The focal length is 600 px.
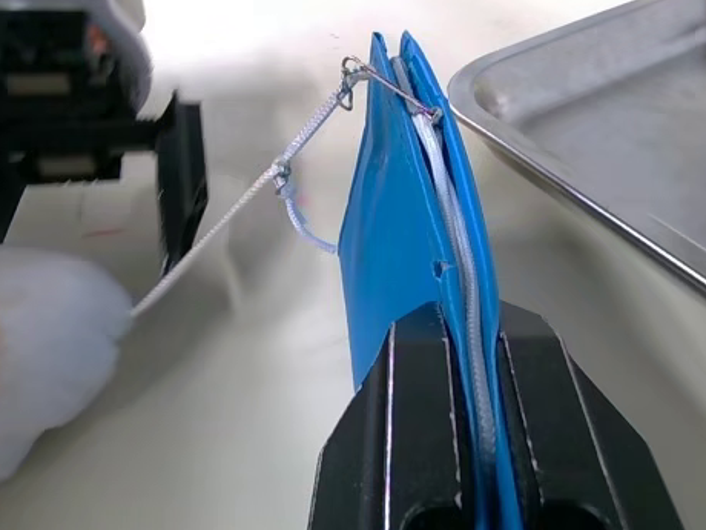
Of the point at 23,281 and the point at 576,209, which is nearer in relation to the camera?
the point at 23,281

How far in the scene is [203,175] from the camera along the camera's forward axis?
0.207 m

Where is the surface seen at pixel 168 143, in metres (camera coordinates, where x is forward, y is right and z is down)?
(0.206, -0.061, -0.040)

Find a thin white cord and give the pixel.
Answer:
(229,215)

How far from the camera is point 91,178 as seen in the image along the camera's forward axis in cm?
23.9

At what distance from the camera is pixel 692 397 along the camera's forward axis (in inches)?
6.21

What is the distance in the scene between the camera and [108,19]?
21.7cm

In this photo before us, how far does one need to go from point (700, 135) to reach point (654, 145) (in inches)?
0.90

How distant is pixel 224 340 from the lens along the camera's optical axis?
20.4 centimetres

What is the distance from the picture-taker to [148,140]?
226 mm

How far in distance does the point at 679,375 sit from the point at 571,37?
0.182 meters

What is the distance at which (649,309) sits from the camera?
18.5 cm

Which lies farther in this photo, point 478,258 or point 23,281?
point 23,281

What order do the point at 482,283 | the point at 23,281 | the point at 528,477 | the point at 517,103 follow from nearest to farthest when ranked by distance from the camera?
1. the point at 528,477
2. the point at 482,283
3. the point at 23,281
4. the point at 517,103

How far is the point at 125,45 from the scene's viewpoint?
0.224 metres

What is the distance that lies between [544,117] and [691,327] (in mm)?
140

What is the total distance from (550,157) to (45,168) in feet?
0.621

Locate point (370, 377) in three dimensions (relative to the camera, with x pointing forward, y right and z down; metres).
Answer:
(0.072, 0.002, 0.014)
